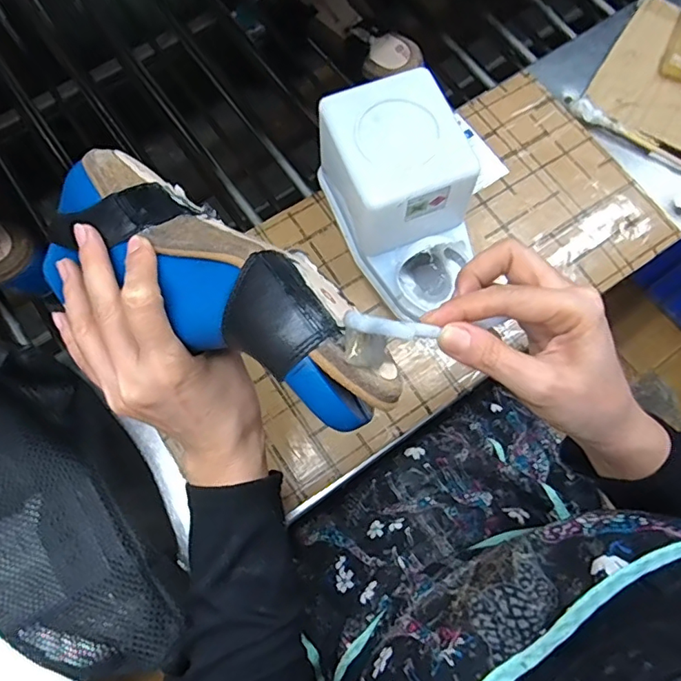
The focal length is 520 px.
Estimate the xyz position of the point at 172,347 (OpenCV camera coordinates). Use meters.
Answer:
(-0.083, 0.003, 0.258)

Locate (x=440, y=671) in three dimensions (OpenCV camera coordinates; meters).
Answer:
(0.041, 0.136, 0.211)

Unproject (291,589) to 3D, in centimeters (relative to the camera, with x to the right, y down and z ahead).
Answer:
(-3.1, 15.7, 32.6)

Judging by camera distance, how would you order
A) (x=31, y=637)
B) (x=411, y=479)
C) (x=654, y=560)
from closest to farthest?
1. (x=654, y=560)
2. (x=31, y=637)
3. (x=411, y=479)

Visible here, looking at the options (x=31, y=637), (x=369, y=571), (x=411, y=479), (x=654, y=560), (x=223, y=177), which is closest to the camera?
(x=654, y=560)

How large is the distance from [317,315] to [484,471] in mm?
323

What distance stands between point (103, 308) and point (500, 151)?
0.416 meters

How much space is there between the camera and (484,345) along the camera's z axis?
0.834 feet

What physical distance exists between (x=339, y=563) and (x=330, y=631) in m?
0.053

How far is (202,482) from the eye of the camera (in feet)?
1.008

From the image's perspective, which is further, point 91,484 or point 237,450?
point 91,484

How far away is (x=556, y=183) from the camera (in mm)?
506

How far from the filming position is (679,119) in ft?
1.738

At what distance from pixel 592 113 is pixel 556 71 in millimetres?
76

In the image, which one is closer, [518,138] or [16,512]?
[16,512]

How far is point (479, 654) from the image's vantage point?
0.693 feet

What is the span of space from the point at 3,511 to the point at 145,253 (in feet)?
0.739

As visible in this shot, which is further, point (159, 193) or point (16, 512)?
point (16, 512)

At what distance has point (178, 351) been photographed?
0.857ft

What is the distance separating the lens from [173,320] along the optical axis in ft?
0.859

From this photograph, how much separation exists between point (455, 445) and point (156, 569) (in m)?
0.279

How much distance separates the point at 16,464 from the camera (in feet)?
1.166

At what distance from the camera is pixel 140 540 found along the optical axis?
346 mm
